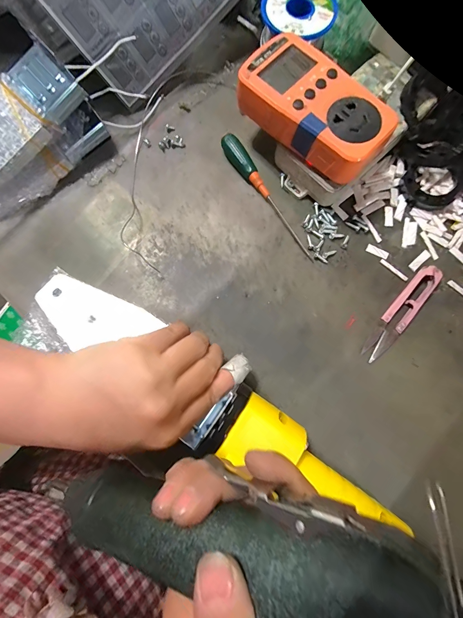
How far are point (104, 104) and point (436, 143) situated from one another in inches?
12.71

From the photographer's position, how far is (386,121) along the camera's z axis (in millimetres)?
229

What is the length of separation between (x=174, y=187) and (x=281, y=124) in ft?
0.37

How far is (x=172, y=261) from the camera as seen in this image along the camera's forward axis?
0.909 feet

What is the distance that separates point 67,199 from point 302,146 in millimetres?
223

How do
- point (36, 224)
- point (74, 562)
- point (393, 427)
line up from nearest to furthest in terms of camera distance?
point (74, 562), point (393, 427), point (36, 224)

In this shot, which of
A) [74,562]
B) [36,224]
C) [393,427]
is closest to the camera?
[74,562]

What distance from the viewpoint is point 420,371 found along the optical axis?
10.22 inches

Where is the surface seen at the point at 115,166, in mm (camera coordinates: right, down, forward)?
(-116, -142, 295)

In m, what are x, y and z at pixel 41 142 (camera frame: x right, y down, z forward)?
(-0.164, -0.143, 0.256)

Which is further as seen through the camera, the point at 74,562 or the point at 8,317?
the point at 8,317

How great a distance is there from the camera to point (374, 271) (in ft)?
0.91

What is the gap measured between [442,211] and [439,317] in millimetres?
103

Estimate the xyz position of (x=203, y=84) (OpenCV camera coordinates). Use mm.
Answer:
(-29, -237, 314)

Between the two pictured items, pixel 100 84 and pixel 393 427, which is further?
pixel 100 84

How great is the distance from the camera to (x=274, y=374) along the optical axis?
261 mm

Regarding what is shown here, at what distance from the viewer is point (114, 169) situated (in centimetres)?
29.5

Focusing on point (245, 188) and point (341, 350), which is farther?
point (245, 188)

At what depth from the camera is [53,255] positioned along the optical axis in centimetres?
27.5

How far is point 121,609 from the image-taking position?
20.4cm

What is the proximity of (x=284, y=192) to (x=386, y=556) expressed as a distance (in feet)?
0.90

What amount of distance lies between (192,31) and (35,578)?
43.4 cm

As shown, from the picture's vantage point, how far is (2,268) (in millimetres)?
265
